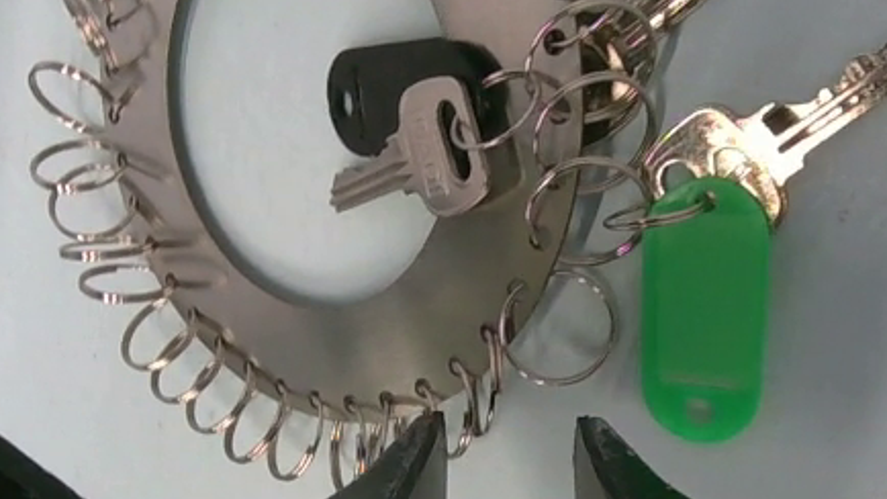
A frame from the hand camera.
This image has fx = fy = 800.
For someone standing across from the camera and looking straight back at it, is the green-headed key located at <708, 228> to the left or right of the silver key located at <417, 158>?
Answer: Left
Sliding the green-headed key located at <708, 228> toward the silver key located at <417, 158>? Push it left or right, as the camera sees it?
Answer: Left
